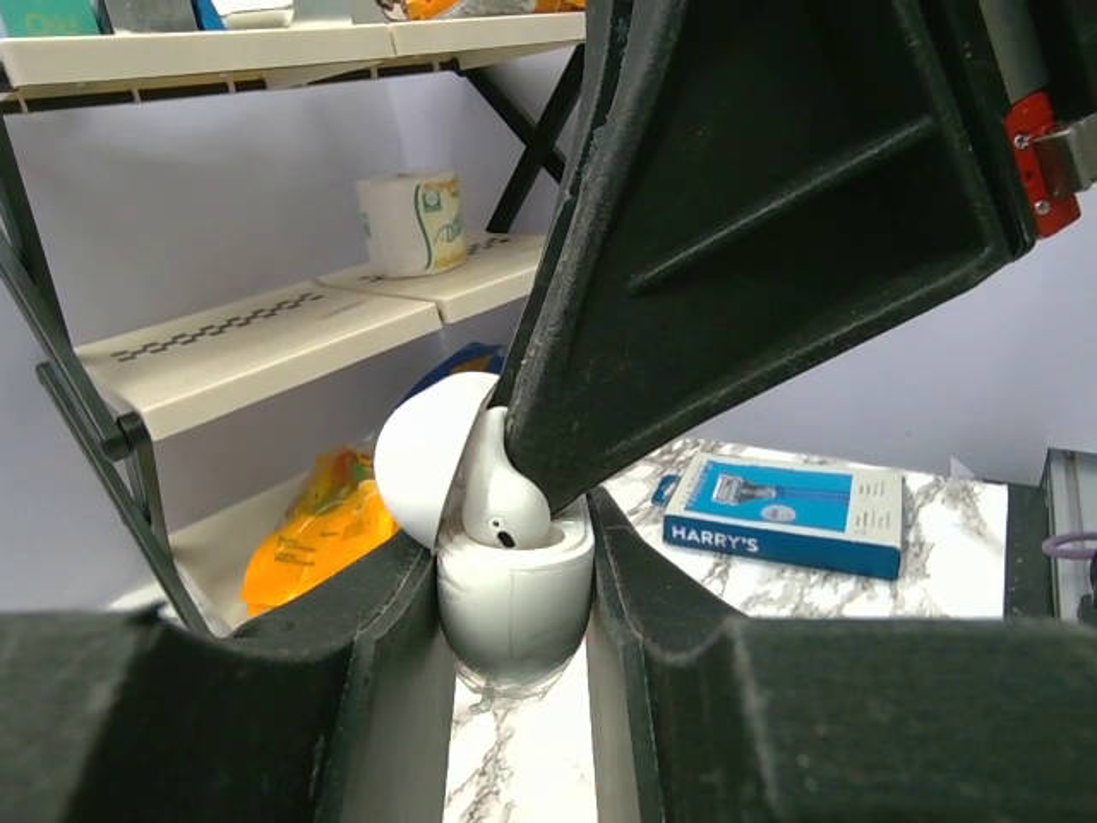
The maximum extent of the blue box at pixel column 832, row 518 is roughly 0.191 m.
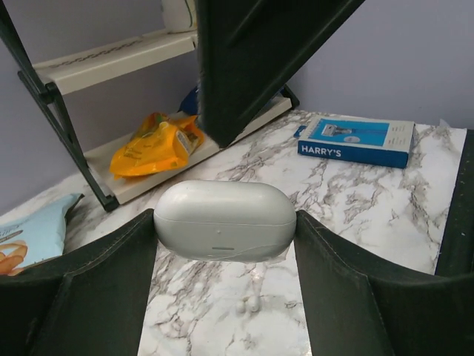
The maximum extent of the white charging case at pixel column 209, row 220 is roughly 0.064 m.
